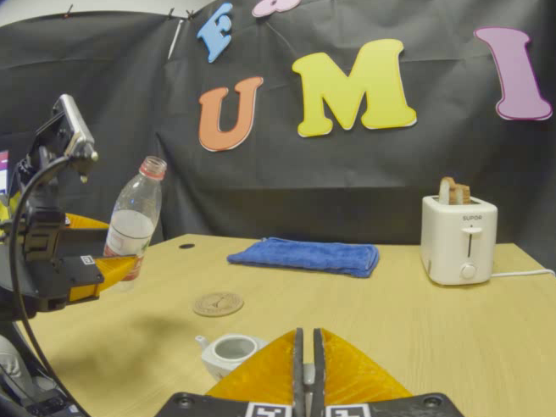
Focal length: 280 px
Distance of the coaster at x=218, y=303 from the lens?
44.6 cm
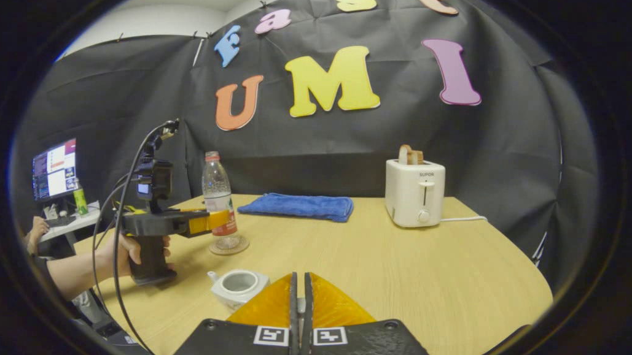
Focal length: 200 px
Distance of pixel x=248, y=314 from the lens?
7.3 cm
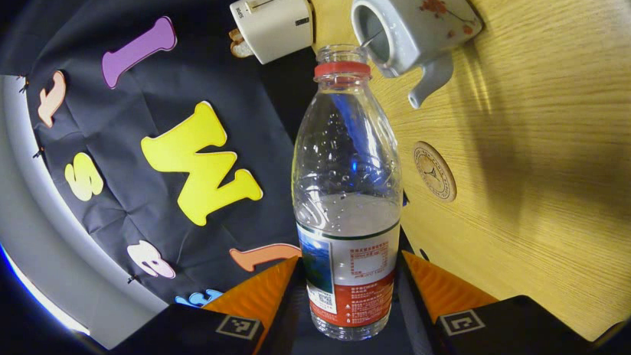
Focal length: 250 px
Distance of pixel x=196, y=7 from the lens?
52.3 cm
